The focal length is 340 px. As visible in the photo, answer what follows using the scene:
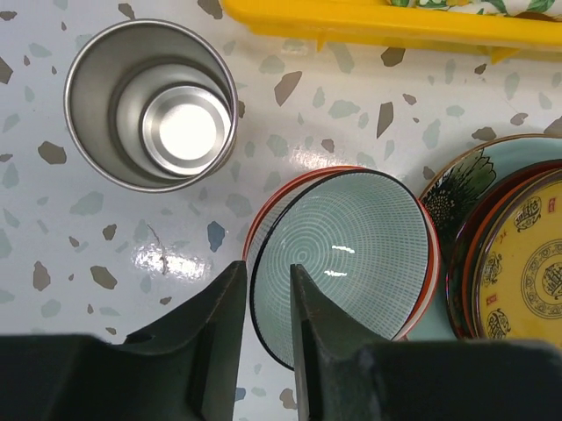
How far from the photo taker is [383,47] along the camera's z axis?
0.241 metres

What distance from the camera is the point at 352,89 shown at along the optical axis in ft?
0.796

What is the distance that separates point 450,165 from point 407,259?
7.8 cm

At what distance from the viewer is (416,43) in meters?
0.231

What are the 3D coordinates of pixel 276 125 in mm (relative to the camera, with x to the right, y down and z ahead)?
(-7, -61, 241)

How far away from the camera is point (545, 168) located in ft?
0.700

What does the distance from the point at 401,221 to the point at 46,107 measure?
0.240 m

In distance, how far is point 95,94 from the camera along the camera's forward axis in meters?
0.170

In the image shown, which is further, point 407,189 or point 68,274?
point 68,274

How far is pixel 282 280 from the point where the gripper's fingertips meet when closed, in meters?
0.058

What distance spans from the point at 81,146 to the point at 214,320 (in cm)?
11.6

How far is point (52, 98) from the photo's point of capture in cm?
22.6

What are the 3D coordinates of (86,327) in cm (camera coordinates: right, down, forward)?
(-14.4, 8.2, 24.4)

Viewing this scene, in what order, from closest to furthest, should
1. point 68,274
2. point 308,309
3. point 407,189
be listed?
1. point 308,309
2. point 407,189
3. point 68,274

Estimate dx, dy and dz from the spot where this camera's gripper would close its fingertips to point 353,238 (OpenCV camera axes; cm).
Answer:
(4.9, -0.9, 6.0)

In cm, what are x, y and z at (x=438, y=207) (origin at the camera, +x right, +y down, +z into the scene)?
(10.8, -0.4, 24.3)

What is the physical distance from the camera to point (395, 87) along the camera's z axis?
9.64 inches

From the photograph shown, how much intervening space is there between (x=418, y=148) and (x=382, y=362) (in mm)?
244

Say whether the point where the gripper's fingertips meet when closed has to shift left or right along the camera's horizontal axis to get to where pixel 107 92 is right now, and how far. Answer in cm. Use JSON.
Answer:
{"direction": "left", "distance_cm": 8.7}

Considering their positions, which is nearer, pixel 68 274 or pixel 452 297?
pixel 452 297

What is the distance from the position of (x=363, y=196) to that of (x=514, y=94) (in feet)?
0.527

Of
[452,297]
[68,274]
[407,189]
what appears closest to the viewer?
[407,189]

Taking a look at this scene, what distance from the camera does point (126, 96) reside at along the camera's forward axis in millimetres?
200

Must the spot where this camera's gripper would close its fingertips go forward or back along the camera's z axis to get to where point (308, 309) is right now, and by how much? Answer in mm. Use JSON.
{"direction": "back", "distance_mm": 57}

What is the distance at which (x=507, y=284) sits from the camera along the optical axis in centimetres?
21.9

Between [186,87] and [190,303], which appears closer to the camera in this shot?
[190,303]

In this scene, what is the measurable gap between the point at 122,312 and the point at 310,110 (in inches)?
7.78
